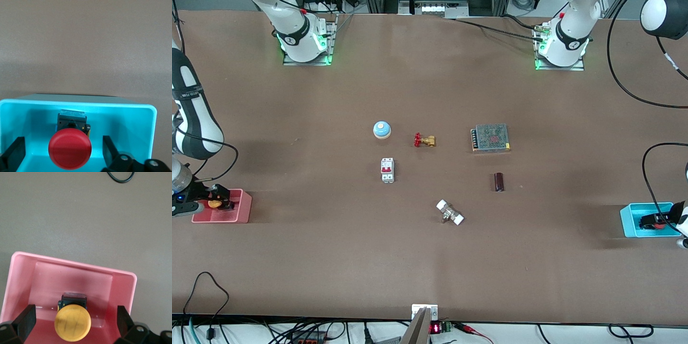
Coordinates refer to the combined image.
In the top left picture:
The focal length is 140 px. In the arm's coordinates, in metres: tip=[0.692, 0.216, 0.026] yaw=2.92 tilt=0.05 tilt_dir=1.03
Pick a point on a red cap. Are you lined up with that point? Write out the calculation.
Red cap: pixel (69, 149)
Spot straight below the gripper: (64, 140)
Gap right in the picture ~ 0.008 m
Gap up in the picture ~ 0.016 m (measured parallel to the ground, though from here the point appears below the landing spot)
Picture right, in the arm's axes = (cos(yaw), sin(yaw)) = (cos(2.92), sin(2.92)) = (-0.976, 0.220)
Picture up, in the arm's axes = (-sin(yaw), cos(yaw)) = (-0.220, -0.976)
Move = gap right * picture right + gap up * picture up = 0.008 * (-0.976, 0.220) + 0.016 * (-0.220, -0.976) = (-0.011, -0.014) m
New position = tip + move = (0.692, 0.216) + (-0.011, -0.014) = (0.681, 0.202) m
Distance to move = sqrt((-0.011)**2 + (-0.014)**2) = 0.018 m
Lined up (within 0.02 m)? 0.018 < 0.02, so yes
